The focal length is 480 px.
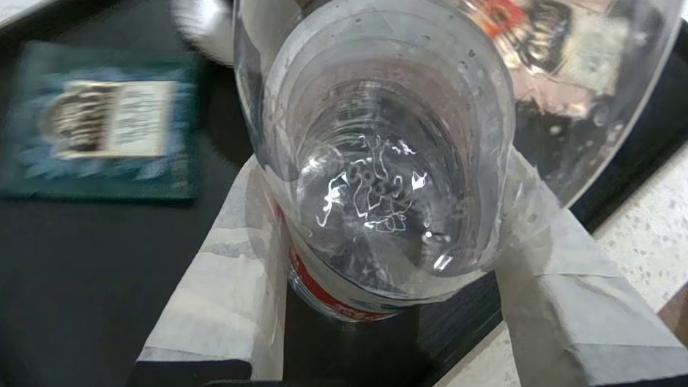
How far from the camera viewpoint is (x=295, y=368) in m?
0.209

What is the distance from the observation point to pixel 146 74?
23.9 centimetres

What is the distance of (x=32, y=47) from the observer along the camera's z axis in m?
0.242

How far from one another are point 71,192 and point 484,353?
0.205 m

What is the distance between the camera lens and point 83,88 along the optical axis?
0.773 feet

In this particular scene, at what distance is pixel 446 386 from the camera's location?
0.212 meters

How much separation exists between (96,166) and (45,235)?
0.039m

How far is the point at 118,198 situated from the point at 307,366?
0.116m

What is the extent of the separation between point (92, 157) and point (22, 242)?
0.161ft

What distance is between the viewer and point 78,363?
203 millimetres

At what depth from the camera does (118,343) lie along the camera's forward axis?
20.7 cm

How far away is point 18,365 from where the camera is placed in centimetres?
20.2

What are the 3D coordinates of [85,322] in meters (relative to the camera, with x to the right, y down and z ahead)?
(-0.114, 0.057, 0.208)

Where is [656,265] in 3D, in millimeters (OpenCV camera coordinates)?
(154, 35, 235)

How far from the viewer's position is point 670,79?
26.0 cm

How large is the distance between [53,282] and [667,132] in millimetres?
312

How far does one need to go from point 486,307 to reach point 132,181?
17.5 centimetres

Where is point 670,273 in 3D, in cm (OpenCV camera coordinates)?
(16.0, 3.9, 23.4)
